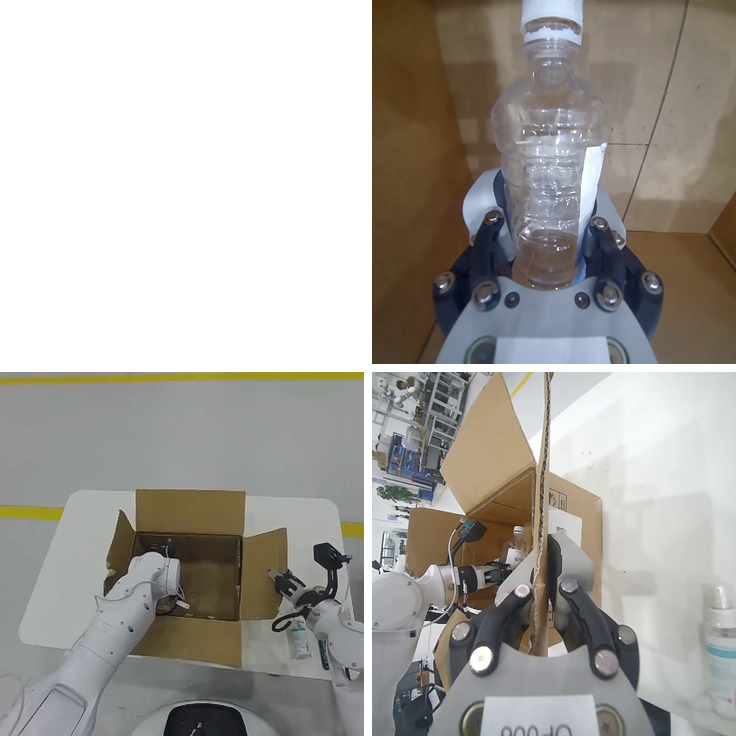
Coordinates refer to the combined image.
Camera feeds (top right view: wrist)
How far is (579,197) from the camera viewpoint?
0.09 m

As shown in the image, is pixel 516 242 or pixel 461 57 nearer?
pixel 516 242

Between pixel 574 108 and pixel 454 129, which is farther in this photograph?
pixel 454 129

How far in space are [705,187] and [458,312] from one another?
23.1 cm

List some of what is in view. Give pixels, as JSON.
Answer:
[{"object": "clear plastic bottle", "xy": [548, 138]}]

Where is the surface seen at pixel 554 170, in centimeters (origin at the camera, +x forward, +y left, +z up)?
(8.1, 0.0, 0.6)

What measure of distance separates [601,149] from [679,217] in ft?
0.56

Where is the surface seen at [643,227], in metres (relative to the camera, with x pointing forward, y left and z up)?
(0.196, -0.106, -0.054)

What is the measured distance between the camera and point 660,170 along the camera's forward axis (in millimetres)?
164

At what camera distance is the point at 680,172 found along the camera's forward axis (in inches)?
6.46

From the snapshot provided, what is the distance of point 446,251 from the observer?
0.427ft

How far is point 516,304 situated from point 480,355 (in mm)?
20

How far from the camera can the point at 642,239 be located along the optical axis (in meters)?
0.19

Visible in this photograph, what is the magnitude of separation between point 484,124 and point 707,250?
27.0cm

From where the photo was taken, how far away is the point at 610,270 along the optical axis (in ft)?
0.23

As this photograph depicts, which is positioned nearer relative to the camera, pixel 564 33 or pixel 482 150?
pixel 564 33

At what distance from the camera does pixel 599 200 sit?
0.11 meters

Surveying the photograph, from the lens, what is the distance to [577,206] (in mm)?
90
